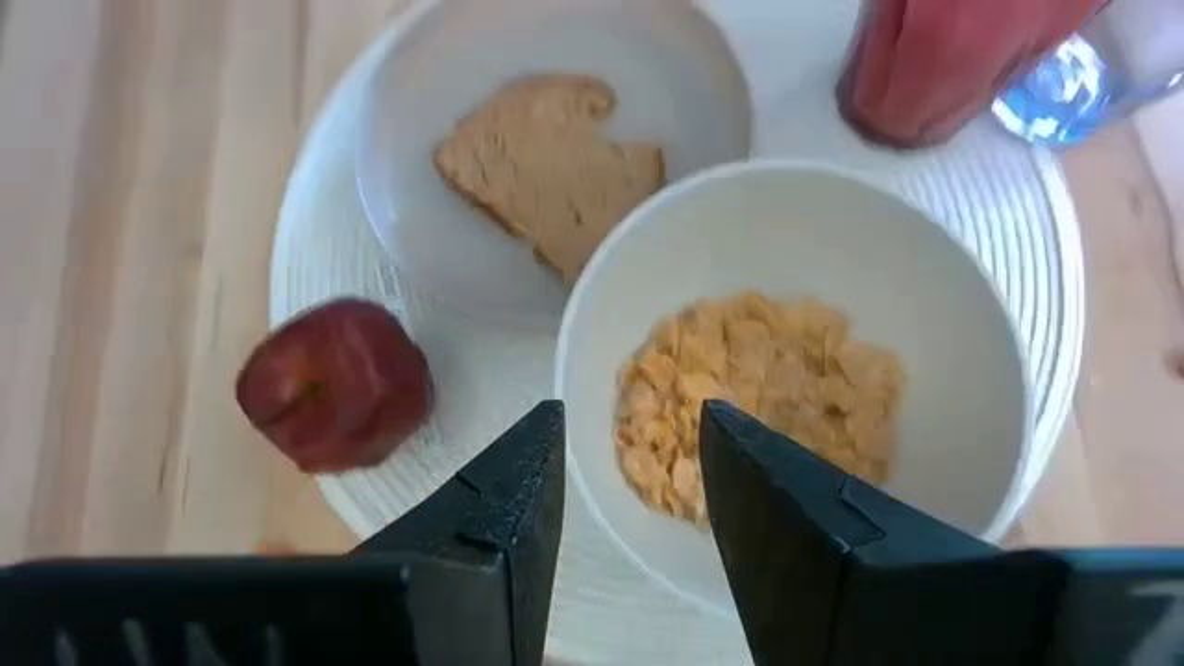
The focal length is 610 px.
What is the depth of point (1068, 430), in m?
0.25
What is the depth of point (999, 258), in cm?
26.5
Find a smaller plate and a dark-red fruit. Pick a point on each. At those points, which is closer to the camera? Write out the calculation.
Smaller plate: pixel (417, 111), depth ~ 30.0 cm
Dark-red fruit: pixel (333, 385), depth ~ 20.2 cm
Compare the depths: 20.2 < 30.0
Closer to the camera: dark-red fruit
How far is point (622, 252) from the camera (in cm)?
21.0
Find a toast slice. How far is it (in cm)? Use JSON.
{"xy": [546, 158], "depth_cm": 28.0}
